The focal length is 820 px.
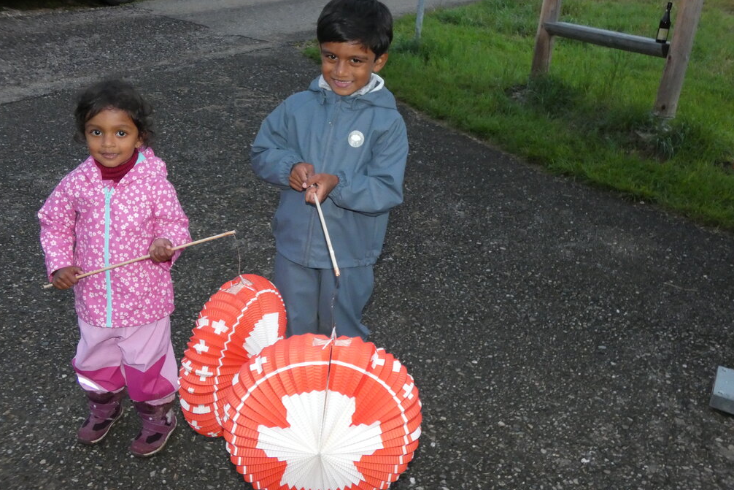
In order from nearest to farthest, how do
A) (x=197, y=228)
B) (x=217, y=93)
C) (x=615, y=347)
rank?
(x=615, y=347) → (x=197, y=228) → (x=217, y=93)

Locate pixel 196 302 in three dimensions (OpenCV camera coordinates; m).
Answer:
(-0.81, 0.27, 3.92)

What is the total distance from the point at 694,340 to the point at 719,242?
119cm

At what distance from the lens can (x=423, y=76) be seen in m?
7.32

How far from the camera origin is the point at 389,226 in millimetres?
4809

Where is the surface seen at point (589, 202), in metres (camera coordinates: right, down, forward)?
(1.42, -0.27, 5.26)

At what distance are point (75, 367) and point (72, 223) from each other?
516mm

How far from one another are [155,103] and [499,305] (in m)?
3.55

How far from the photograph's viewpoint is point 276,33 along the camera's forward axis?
338 inches

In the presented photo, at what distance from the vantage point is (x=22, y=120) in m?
5.93

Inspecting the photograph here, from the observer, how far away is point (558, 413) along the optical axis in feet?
10.9

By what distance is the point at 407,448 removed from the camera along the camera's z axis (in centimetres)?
225

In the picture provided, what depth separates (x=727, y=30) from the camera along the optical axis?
32.8 feet

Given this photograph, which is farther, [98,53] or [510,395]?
[98,53]

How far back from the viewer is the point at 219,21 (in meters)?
8.89

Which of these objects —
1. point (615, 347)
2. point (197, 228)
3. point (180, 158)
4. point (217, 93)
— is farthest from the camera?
point (217, 93)

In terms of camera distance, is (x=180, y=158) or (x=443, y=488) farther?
(x=180, y=158)

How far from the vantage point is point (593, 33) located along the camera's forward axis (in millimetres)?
6438

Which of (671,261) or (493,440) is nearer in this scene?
(493,440)

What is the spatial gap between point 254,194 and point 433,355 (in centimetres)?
186

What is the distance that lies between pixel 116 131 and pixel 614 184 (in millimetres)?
3722

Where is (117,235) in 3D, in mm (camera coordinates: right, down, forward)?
(-794, -30, 2613)

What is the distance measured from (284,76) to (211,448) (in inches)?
187
